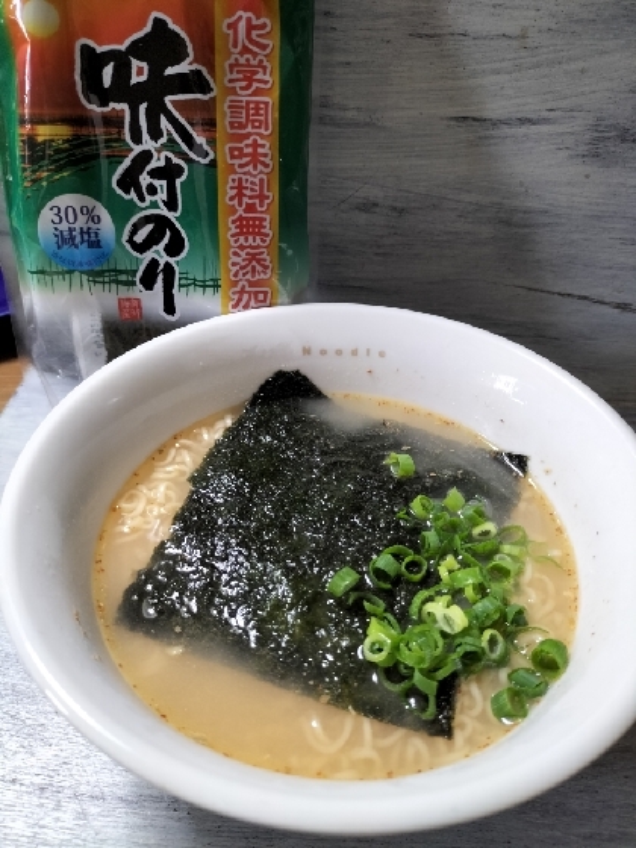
### Judging by the image, how wide do you think the ramen soup is (centimetres)? Roughly is fine.
roughly 14 cm

### Tell me the distance from the camera to the ramen soup. I need it in centimetres. Roughly is fine.
roughly 34 cm

